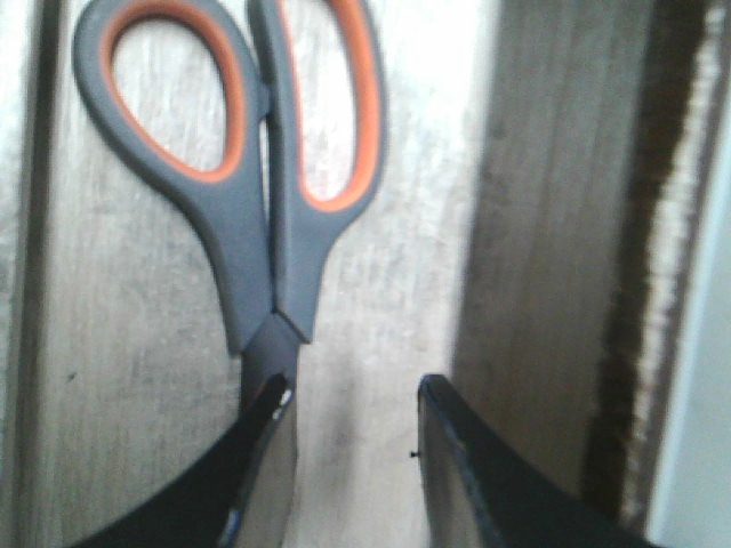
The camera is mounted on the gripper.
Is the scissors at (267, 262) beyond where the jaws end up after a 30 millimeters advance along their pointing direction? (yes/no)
Yes.
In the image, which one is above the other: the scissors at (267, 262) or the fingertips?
The scissors at (267, 262).
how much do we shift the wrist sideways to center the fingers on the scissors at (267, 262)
Left: 0.028 meters.
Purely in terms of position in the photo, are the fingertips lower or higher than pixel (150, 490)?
Higher.
